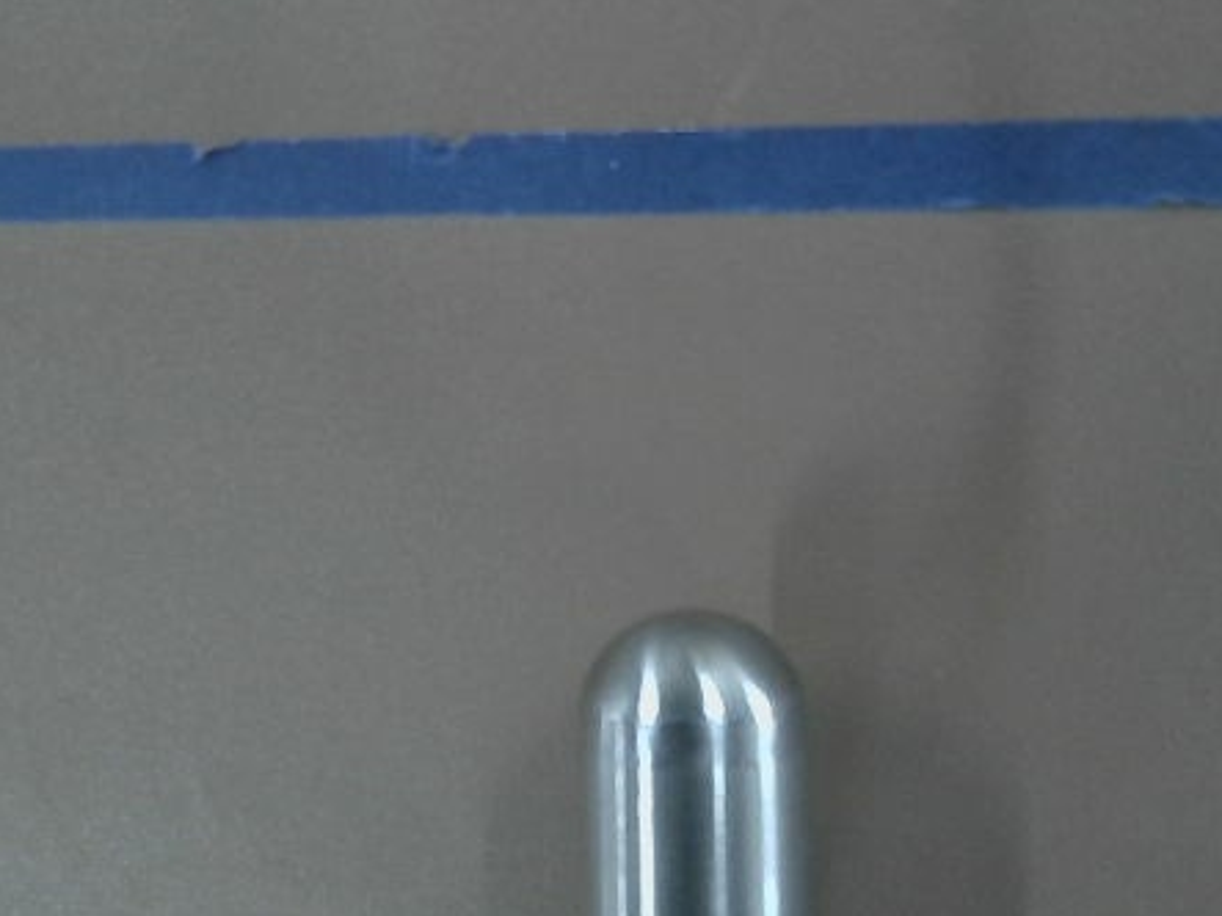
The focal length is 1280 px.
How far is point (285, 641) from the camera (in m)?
0.175
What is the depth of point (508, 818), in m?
0.173
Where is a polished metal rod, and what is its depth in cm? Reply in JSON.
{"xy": [693, 696], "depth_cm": 14.6}
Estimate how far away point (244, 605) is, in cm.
17.6
